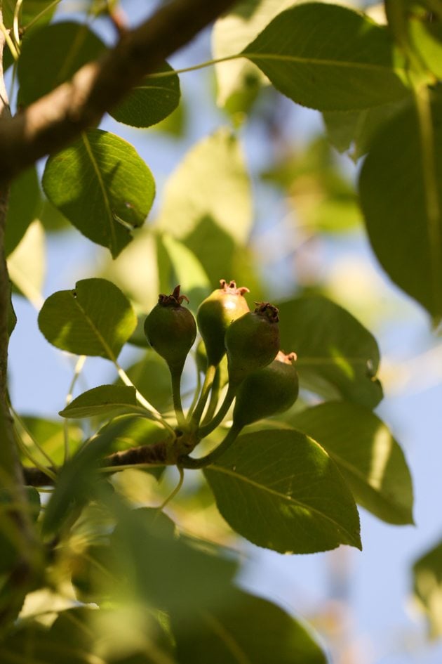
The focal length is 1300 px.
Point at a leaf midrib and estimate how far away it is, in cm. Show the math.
Pixel: (322, 61)
Edge pixels: (242, 54), (400, 69)
Size in the image = √((400 - 242)² + (69 - 54)²) = 159 px
Physical size ≈ 5.0 cm
Distance from the camera = focal length · physical size / size in the image = 1300 · 5.0 / 159 = 40.9 cm
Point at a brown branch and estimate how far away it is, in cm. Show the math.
Pixel: (114, 460)
Edge pixels: (24, 478), (172, 450)
Size in the image = √((172 - 24)² + (478 - 450)²) = 151 px
Physical size ≈ 5.1 cm
Distance from the camera = focal length · physical size / size in the image = 1300 · 5.1 / 151 = 43.9 cm
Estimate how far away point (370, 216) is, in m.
0.385
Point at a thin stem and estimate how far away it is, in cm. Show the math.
Pixel: (69, 400)
Edge pixels: (64, 461), (81, 355)
Size in the image = √((81 - 64)² + (461 - 355)²) = 107 px
Physical size ≈ 4.2 cm
Distance from the camera = focal length · physical size / size in the image = 1300 · 4.2 / 107 = 51.0 cm
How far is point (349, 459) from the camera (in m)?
0.492
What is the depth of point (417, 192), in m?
0.382
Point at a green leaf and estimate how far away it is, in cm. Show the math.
Pixel: (284, 494)
Edge pixels: (221, 457), (358, 535)
Size in the image = √((358 - 221)² + (535 - 457)²) = 158 px
Physical size ≈ 5.1 cm
Distance from the camera = focal length · physical size / size in the image = 1300 · 5.1 / 158 = 42.0 cm
